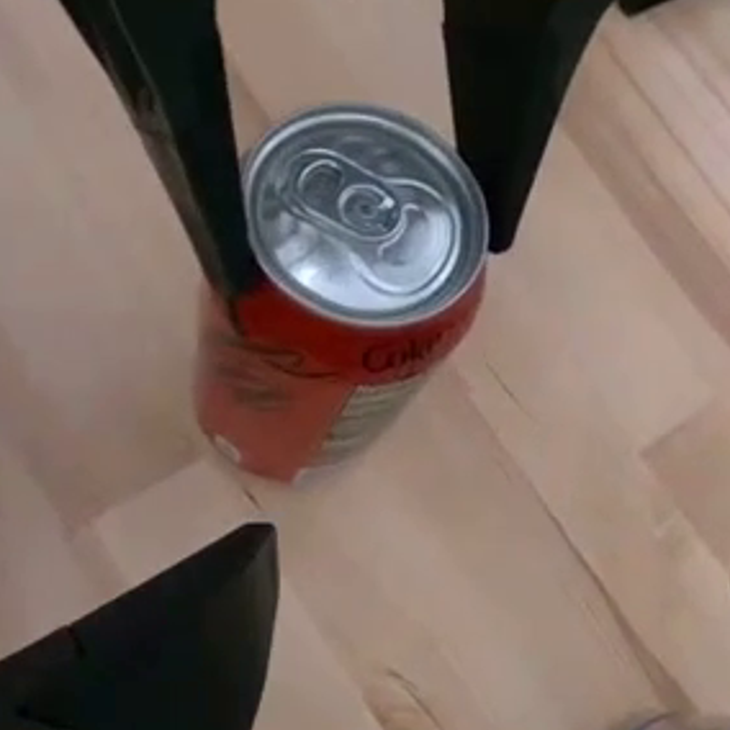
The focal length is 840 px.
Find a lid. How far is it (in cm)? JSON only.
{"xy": [361, 194], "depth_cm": 18.0}
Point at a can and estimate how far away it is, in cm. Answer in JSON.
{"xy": [327, 343], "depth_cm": 17.5}
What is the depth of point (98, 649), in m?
0.070
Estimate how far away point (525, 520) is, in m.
0.300
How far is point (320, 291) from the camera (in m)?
0.172
